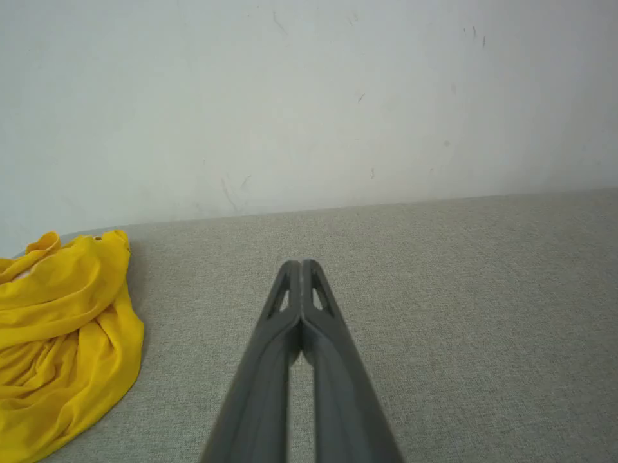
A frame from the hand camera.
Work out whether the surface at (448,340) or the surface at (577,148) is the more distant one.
The surface at (577,148).
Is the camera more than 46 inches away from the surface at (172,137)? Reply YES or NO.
NO.
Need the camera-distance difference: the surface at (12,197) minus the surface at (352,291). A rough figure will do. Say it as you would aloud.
Ten inches.
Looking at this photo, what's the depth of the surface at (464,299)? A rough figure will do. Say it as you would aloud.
Eleven inches.
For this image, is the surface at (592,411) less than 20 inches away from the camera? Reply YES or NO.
YES.
